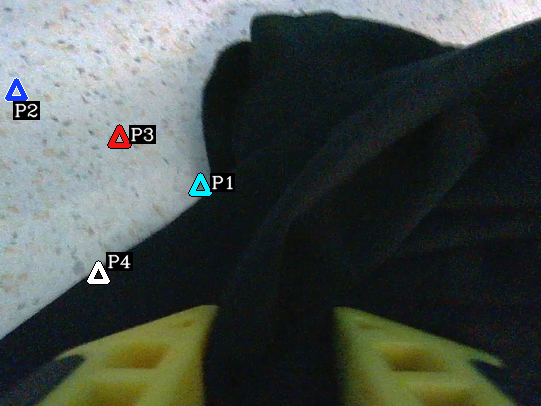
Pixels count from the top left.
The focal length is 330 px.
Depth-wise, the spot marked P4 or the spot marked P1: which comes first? the spot marked P4
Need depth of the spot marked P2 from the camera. 5.1 in
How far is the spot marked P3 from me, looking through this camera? 5.5 in
